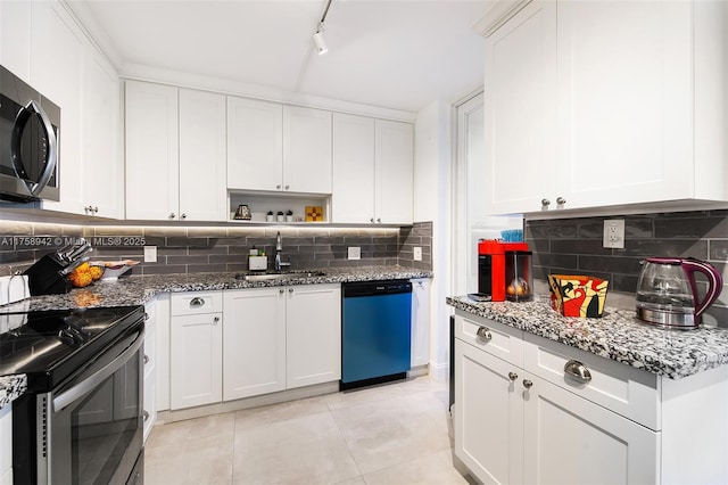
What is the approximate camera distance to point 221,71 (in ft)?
7.82

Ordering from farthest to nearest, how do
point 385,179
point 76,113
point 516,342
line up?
point 385,179, point 76,113, point 516,342

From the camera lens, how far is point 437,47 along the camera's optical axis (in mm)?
2086

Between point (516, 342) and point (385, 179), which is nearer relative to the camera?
point (516, 342)

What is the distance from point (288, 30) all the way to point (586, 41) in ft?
5.05

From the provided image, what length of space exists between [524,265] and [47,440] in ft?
6.06

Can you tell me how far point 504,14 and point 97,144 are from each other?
2.44 metres

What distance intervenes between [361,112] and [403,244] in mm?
1376

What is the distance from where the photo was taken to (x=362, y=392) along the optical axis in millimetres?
2670

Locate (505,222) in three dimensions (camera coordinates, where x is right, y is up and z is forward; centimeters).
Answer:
(106, 15, 243)

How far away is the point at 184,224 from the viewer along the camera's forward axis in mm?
2693

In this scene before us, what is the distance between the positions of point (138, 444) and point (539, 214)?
7.35ft

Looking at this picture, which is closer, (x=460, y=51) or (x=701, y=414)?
(x=701, y=414)

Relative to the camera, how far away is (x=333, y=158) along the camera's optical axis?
294cm

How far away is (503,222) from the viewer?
245 cm

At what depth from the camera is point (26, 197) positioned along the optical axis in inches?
53.7

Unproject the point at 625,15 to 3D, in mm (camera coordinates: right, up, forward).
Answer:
(940, 817, 1168)

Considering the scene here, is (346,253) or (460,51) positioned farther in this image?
(346,253)

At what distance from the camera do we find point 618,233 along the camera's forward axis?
148 cm

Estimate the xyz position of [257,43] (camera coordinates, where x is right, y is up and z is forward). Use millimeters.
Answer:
(-670, 1250, 2043)

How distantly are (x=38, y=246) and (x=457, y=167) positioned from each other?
305 cm

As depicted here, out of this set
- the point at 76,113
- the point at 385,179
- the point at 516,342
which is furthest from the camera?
the point at 385,179

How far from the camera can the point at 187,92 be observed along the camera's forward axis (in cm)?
245
